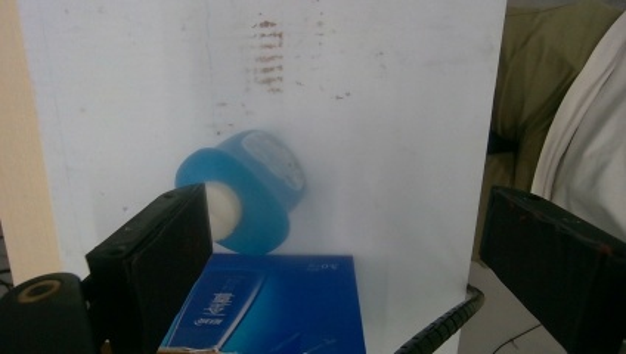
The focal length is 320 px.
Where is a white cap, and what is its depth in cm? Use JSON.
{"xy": [222, 201], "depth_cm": 17.4}
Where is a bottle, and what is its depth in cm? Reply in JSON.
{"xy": [248, 171], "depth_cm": 20.3}
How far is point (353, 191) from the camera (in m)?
0.362
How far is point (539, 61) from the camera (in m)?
0.431
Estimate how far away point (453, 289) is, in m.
0.380
